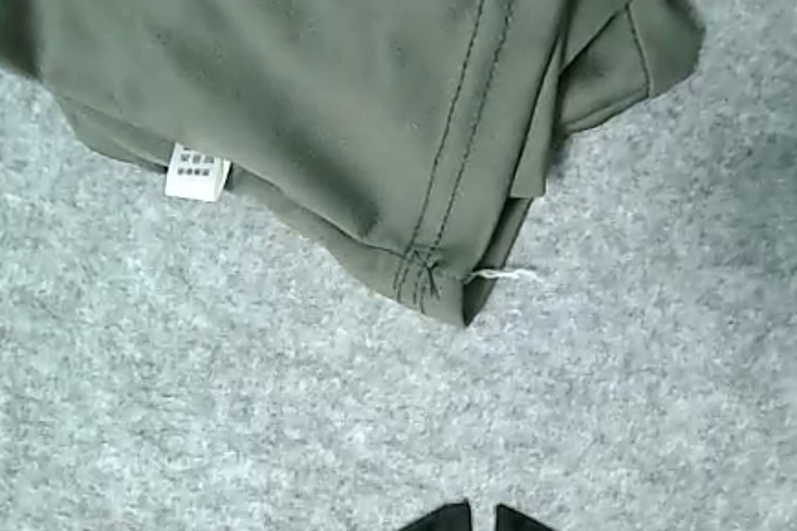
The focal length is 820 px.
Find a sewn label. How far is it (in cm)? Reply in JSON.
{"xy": [196, 169], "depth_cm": 21.1}
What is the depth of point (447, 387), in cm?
23.7
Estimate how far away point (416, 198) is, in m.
0.208
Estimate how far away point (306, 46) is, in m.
0.180
